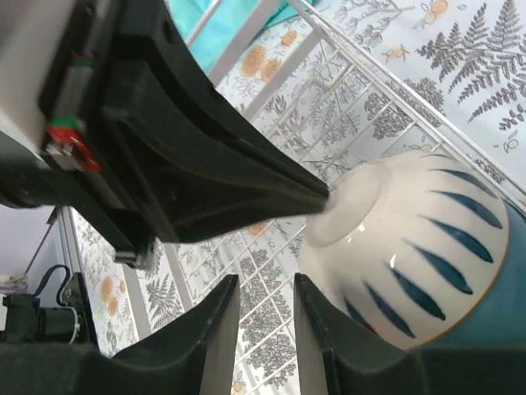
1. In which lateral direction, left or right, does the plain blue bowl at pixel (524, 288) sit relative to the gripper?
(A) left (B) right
B
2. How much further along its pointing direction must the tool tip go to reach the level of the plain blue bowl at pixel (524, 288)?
0.6 cm.
